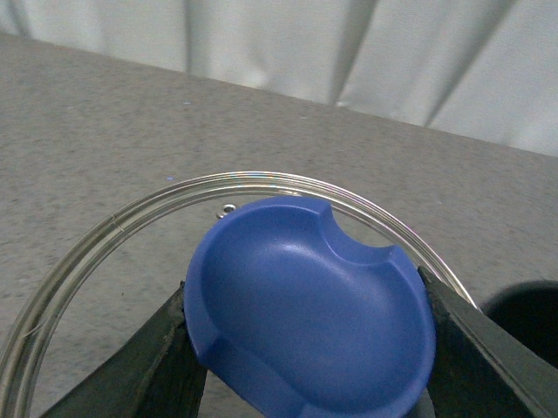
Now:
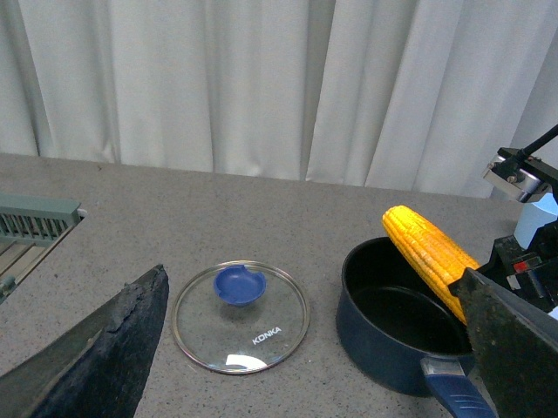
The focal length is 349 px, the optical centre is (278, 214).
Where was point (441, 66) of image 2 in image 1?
out of view
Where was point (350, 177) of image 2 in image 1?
[408, 111]
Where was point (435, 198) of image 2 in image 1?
[537, 161]
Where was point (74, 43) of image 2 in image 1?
out of view
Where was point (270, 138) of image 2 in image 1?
[289, 22]
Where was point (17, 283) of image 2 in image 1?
out of view
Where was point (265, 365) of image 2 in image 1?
out of view
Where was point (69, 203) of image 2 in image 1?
out of view
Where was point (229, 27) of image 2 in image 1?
out of view
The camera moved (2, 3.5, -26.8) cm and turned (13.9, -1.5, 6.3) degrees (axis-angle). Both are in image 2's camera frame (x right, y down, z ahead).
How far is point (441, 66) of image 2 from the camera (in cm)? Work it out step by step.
In image 1: out of view, so can't triangulate
Depth by eye: about 58.7 cm
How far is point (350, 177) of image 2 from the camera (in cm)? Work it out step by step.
In image 1: (408, 111)
Lens distortion: small
With the camera's turn undone = (408, 111) rotated by (-13.9, 1.5, -6.3) degrees = (405, 184)
Disparity in x = 405 - 350 = 55 px
Pixels from centre = 405 - 278 = 127 px
Depth = (focal length * move right - pixels from centre * move ahead) / disparity = (349 * 2 - 127 * (-26.8)) / 55 = (698 - (-3403.6)) / 55 = 4101.6 / 55 = 74.6 cm
